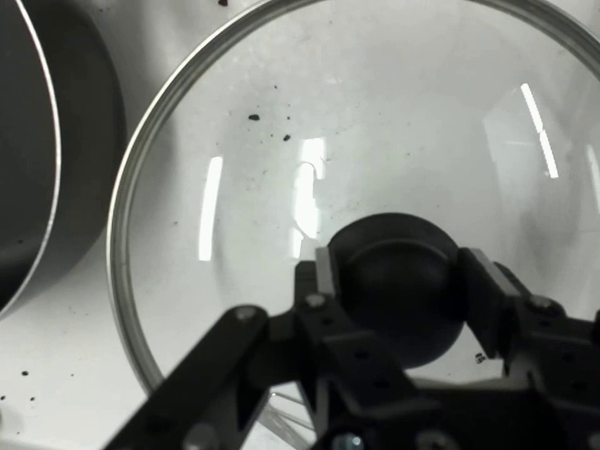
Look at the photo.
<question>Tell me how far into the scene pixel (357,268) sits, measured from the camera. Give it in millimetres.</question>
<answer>157 mm</answer>
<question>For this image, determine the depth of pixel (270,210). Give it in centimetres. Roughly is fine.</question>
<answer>31 cm</answer>
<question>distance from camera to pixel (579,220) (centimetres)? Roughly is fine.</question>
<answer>30 cm</answer>
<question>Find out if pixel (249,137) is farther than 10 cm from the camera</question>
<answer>yep</answer>
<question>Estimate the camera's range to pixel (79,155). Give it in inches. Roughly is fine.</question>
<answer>9 in</answer>
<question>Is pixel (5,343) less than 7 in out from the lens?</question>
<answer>nope</answer>
